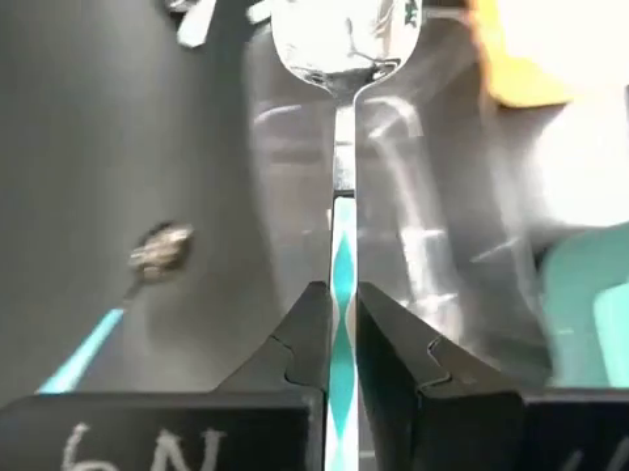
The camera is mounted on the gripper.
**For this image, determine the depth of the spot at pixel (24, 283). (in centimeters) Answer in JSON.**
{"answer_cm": 29.5}

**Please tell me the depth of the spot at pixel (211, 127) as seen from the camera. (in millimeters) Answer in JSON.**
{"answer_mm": 337}

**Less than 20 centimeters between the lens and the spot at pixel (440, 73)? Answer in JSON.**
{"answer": false}

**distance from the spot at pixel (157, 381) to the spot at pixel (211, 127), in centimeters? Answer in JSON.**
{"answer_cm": 19.8}

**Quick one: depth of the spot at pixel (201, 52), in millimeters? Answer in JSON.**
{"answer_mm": 341}

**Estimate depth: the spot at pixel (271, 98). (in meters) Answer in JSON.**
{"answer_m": 0.348}

